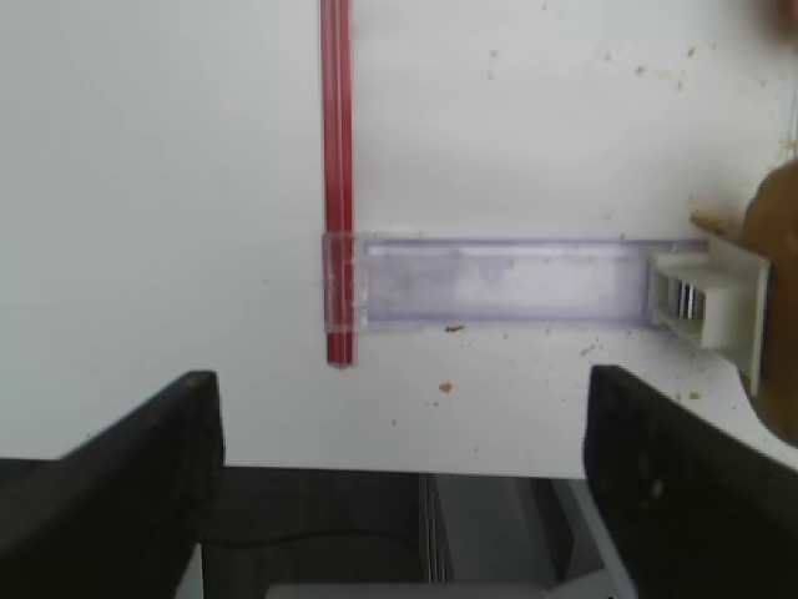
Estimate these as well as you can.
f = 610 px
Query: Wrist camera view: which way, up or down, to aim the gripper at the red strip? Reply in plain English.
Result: Go up.
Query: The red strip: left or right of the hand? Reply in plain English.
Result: Left, I think.
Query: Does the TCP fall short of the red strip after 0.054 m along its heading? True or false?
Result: true
